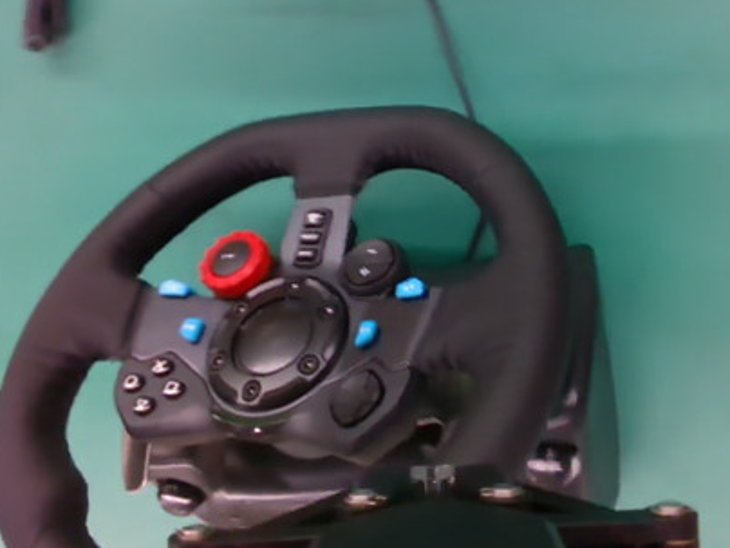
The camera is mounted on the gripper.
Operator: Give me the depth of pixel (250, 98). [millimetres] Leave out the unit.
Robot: 547
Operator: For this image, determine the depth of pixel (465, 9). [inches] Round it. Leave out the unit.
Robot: 19
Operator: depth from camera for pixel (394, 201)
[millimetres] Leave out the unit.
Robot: 523
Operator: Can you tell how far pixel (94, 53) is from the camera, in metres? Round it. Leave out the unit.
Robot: 0.58
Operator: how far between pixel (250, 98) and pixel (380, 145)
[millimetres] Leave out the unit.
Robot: 215
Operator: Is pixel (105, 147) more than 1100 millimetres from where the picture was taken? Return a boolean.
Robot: false
